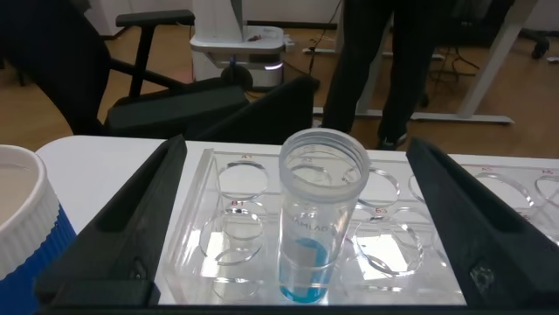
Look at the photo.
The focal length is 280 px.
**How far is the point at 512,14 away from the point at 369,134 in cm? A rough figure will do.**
80 centimeters.

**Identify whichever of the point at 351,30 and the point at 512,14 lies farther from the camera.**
The point at 512,14.

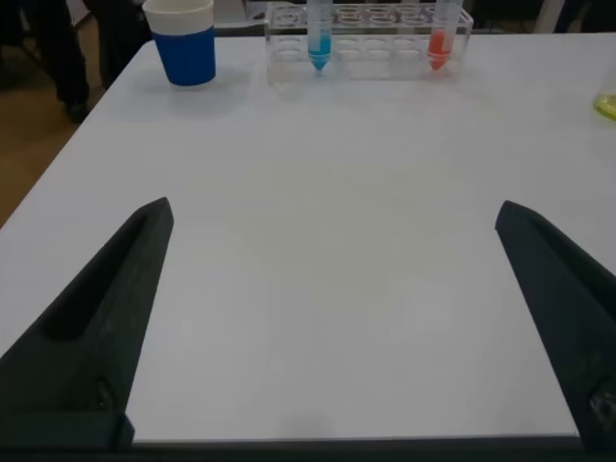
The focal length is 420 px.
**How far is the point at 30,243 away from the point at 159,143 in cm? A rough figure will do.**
16 centimeters.

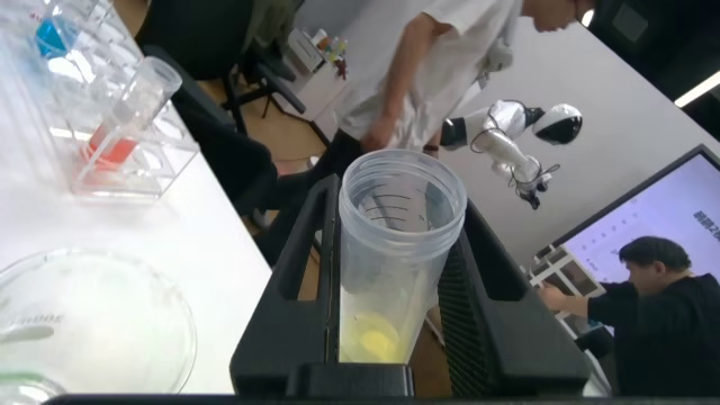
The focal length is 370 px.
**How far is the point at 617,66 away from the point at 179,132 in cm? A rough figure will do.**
300 centimeters.

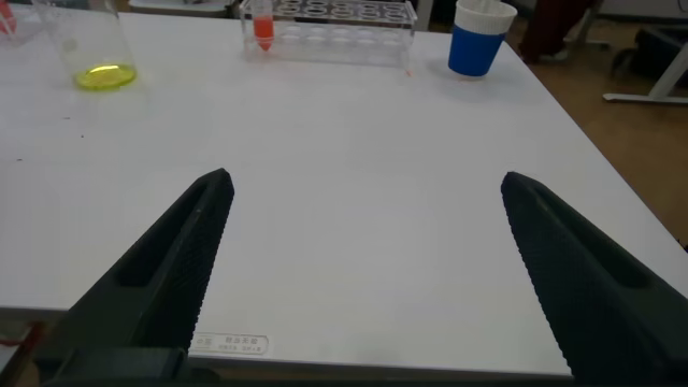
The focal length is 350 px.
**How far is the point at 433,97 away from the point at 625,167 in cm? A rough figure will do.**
162 centimeters.

